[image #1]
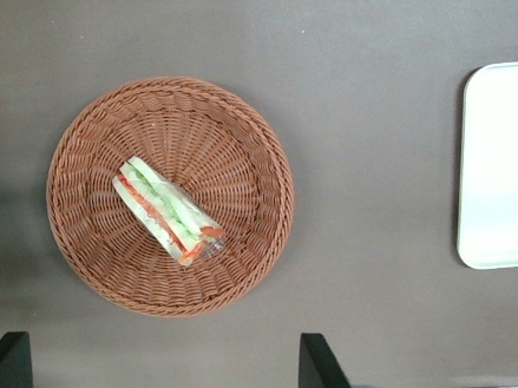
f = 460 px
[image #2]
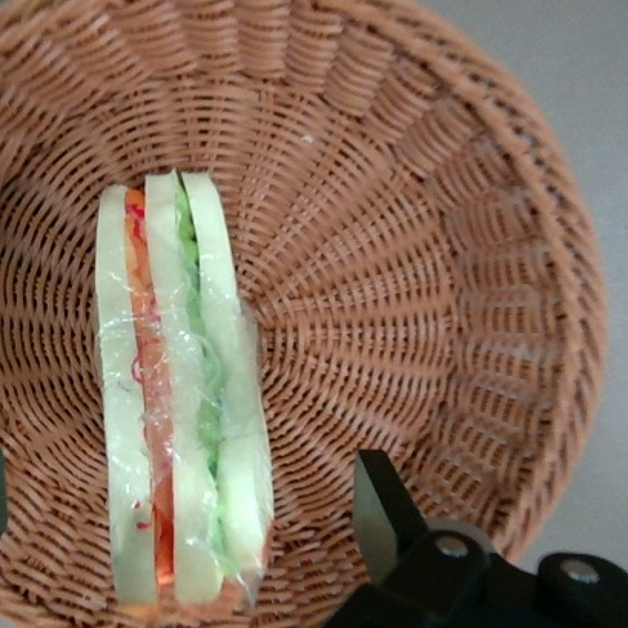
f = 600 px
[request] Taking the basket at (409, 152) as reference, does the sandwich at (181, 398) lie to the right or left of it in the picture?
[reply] left
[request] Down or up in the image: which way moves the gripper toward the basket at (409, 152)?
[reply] up
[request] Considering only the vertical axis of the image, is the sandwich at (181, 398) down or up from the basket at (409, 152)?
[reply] down
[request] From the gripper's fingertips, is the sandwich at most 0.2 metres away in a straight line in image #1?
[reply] nope
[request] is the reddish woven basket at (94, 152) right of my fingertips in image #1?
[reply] nope
